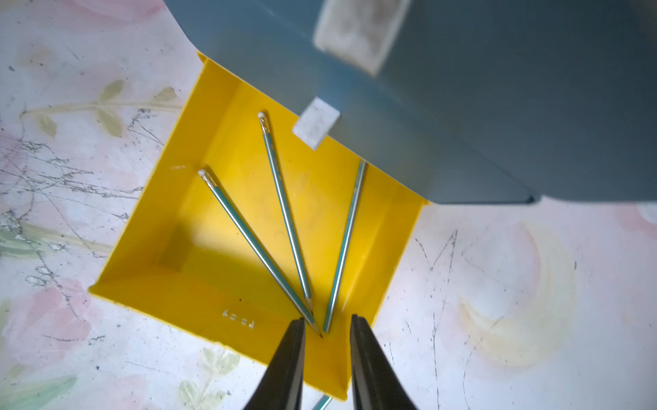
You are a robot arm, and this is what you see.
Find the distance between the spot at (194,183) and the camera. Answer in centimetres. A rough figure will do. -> The z-distance from the camera to the spot at (194,183) is 21 centimetres.
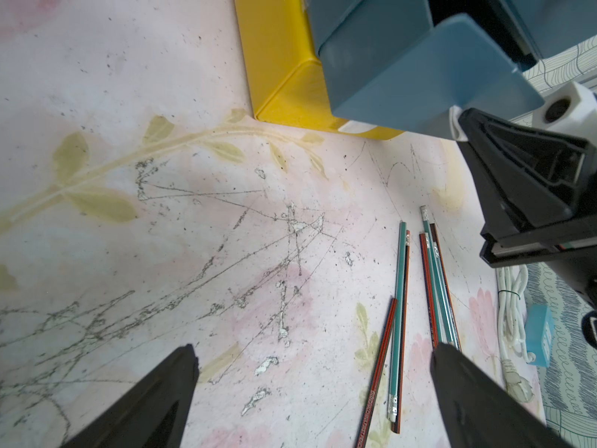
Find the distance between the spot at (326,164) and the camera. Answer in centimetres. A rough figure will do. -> The z-distance from the camera to the spot at (326,164) is 24 centimetres.
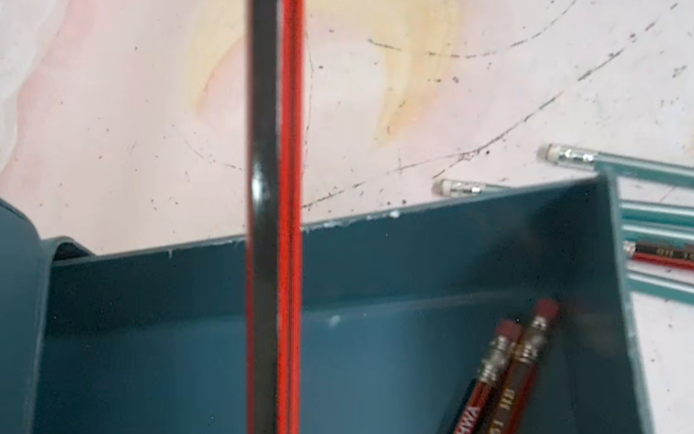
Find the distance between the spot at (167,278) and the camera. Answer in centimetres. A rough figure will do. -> The z-distance from the camera to the spot at (167,278) is 16 centimetres.
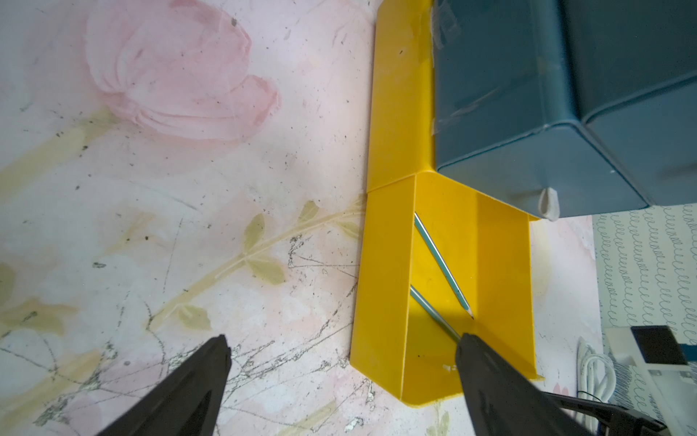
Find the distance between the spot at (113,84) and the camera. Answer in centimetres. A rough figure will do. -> The z-distance from the camera to the spot at (113,84) is 14 centimetres.
